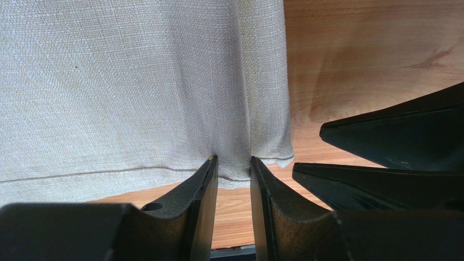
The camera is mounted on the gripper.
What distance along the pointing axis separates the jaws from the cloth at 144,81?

~0.024m

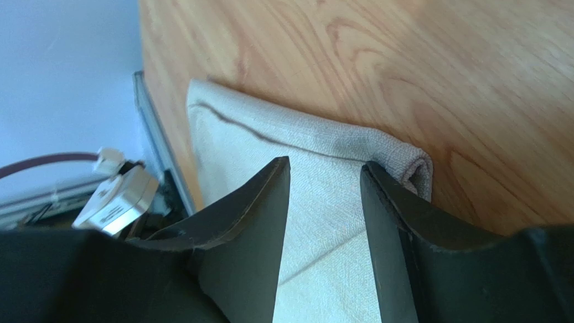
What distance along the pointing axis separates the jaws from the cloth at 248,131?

~0.062m

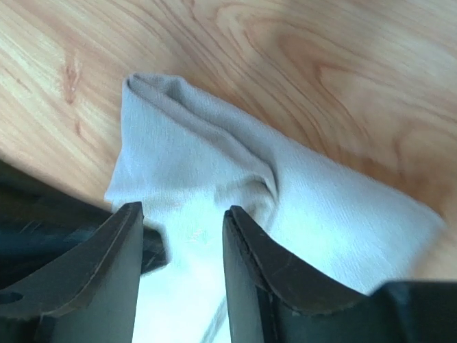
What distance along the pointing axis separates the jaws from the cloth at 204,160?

~0.047m

